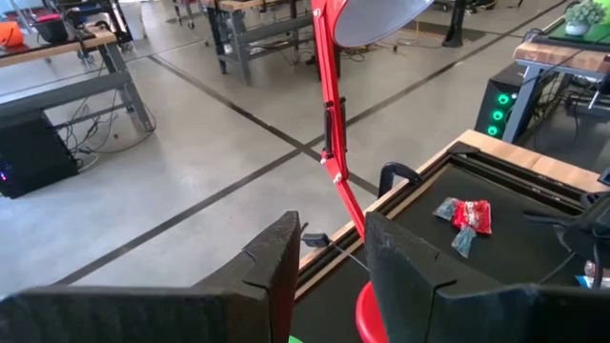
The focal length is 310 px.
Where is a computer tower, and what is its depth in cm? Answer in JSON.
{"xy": [36, 160], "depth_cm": 226.2}
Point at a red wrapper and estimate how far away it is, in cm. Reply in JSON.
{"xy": [473, 211], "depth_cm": 63.5}
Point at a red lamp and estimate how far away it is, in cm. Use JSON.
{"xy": [353, 22], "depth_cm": 27.9}
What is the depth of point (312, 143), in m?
2.511
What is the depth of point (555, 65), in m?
1.370
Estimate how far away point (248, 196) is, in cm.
206.4
